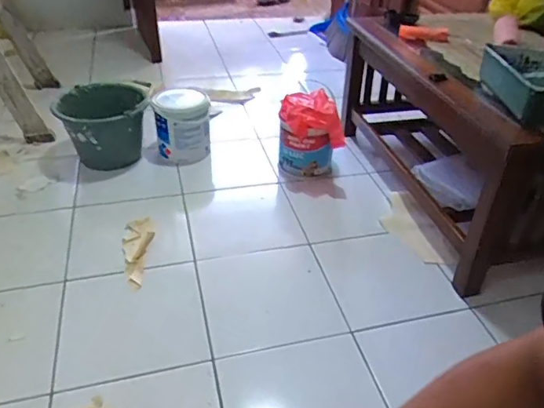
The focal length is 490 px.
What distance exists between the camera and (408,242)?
50.13 inches

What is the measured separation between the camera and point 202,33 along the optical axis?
2.51m

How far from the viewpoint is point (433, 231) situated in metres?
1.25

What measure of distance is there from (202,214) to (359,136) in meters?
0.58

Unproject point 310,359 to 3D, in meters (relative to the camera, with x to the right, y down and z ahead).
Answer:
(0.078, 0.313, 0.978)

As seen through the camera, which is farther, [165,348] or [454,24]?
[454,24]

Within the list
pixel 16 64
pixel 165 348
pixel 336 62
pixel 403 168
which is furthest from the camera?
pixel 336 62

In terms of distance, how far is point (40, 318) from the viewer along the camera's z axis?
1.06 m

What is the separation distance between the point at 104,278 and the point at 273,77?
59.09 inches

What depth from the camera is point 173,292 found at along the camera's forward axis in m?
1.14

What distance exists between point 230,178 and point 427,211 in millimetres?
874

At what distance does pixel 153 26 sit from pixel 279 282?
1.44 metres

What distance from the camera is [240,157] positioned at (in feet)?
5.93

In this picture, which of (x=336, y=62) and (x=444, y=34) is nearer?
(x=444, y=34)

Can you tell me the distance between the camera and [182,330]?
3.635 feet

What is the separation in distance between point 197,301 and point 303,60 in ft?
5.53

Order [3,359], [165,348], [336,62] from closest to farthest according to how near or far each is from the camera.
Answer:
[3,359] → [165,348] → [336,62]

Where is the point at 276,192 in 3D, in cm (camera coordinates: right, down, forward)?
(1.5, -3.5, 149.0)

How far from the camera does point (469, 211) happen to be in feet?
3.94

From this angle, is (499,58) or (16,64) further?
(16,64)

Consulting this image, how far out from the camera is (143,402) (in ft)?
2.99

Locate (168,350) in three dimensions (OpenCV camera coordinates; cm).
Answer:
(-22.8, 32.2, 108.6)

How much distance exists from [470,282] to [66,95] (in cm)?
127.7
